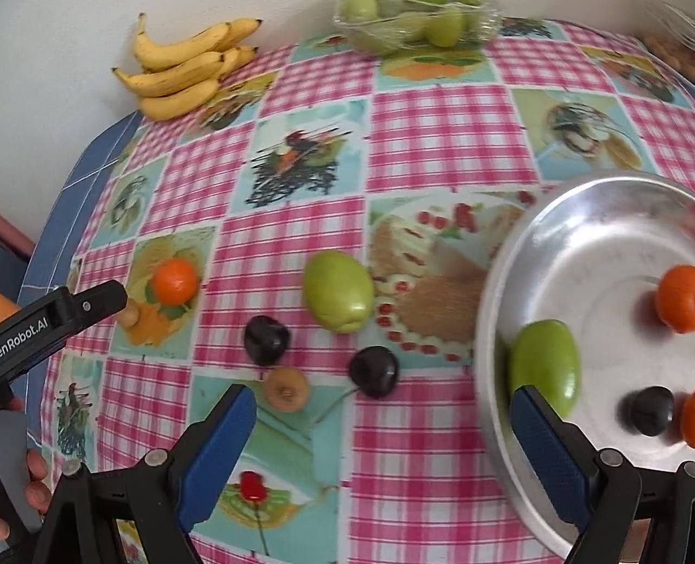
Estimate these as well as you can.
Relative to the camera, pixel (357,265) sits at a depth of 18 centimeters.
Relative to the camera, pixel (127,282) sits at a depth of 28 centimeters.
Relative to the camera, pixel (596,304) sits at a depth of 15 centimeters.
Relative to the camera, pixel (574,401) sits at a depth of 12 centimeters.
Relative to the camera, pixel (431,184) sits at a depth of 22 centimeters.
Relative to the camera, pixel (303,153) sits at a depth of 27 centimeters.
